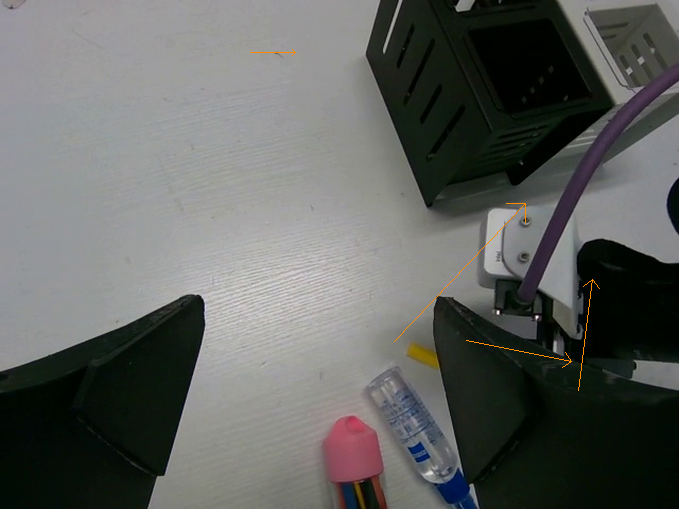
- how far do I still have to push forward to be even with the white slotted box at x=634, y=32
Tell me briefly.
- 12.1 inches more.
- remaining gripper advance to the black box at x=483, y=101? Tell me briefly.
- Close to 7.4 inches.
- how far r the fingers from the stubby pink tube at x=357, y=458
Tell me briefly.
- Around 7.6 inches to the stubby pink tube at x=357, y=458.
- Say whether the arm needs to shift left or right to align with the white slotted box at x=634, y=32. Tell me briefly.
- Looks like right.
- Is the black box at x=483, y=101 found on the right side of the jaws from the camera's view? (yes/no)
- Yes
